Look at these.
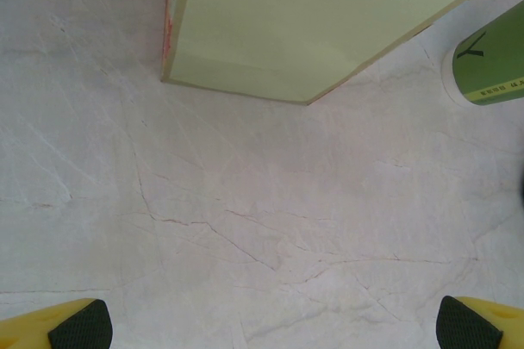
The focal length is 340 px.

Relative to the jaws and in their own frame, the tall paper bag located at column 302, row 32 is one centimetre to the right, seven centimetres up and eleven centimetres forward.
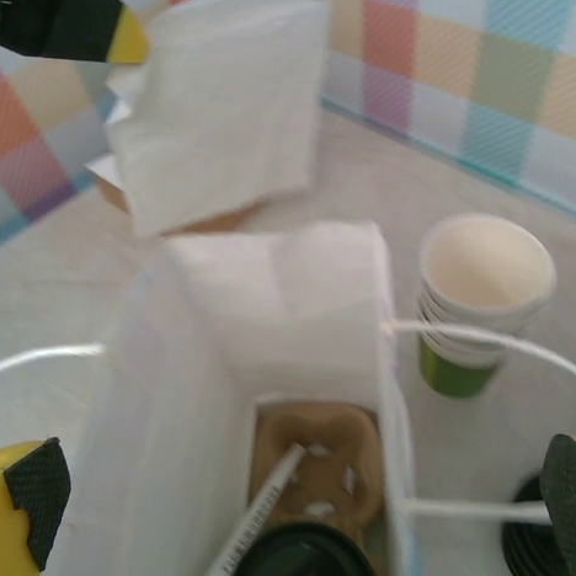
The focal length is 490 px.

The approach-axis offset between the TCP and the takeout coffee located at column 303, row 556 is eleven centimetres.
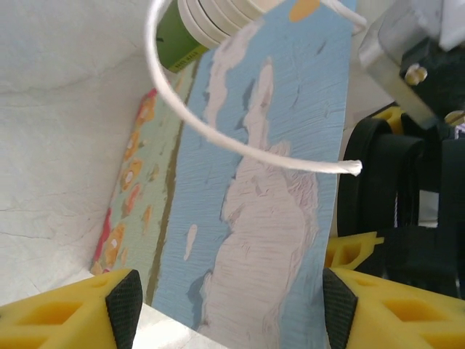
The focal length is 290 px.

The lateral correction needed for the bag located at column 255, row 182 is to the right.
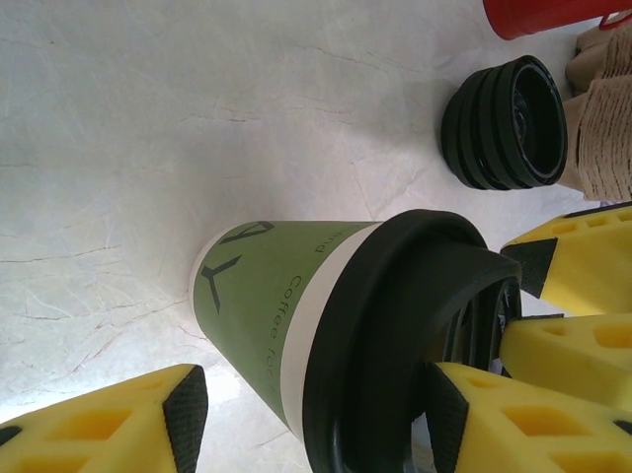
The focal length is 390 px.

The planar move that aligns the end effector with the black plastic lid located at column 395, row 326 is two centimetres to the right and two centimetres up.
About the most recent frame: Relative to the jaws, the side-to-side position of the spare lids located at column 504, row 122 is twelve centimetres to the right.
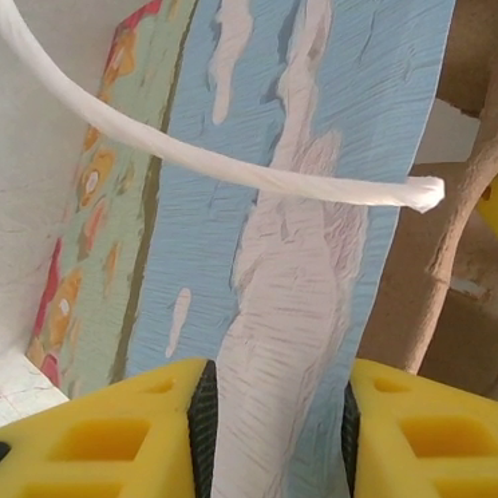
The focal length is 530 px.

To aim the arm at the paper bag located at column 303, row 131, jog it one centimetre to the right and three centimetres up.
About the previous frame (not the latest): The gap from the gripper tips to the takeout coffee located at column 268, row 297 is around three centimetres.
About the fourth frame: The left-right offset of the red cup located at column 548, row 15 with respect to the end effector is eighteen centimetres to the right.
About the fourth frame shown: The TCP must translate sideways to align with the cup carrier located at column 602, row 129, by twenty-six centimetres to the right.
